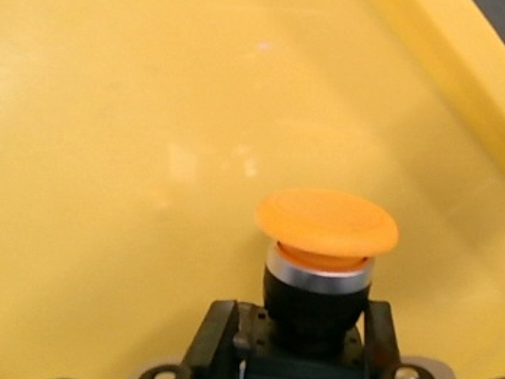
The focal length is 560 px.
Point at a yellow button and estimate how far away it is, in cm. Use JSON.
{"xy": [315, 221], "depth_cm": 14.7}
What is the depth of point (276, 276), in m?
0.14
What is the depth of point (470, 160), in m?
0.23
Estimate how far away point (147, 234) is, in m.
0.22
